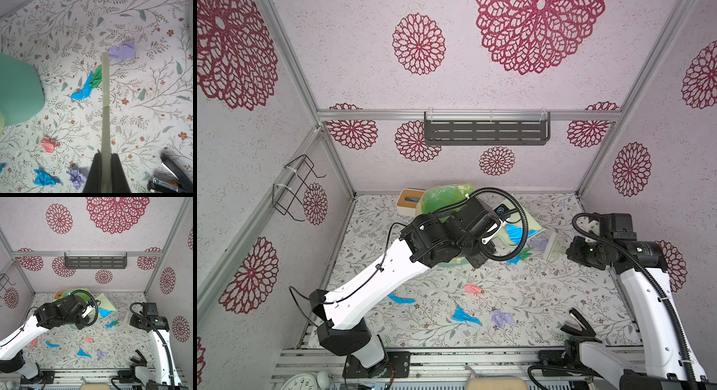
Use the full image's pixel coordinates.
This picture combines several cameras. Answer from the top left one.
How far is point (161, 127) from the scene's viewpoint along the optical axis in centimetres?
28.2

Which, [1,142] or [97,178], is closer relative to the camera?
[97,178]

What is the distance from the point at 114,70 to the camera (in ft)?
1.101

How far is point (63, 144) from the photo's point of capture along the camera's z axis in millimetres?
389

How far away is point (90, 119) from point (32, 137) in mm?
240

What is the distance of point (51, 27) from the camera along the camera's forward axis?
0.427 m

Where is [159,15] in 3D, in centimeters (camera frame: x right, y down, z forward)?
(17.3, -20.5, 29.3)

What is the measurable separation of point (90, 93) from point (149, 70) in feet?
0.602

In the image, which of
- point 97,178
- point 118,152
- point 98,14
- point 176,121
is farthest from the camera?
point 98,14

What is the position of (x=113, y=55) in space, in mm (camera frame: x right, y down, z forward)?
(51, -114, 333)

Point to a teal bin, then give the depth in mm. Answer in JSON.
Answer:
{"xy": [15, 88], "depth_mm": 323}

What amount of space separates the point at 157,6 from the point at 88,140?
0.410m

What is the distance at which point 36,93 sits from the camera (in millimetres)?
387

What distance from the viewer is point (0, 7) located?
0.524 metres

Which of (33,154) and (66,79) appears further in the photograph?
(33,154)

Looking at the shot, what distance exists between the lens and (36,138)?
43.1 cm

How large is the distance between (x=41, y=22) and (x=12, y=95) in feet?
0.943

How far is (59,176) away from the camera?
389 millimetres
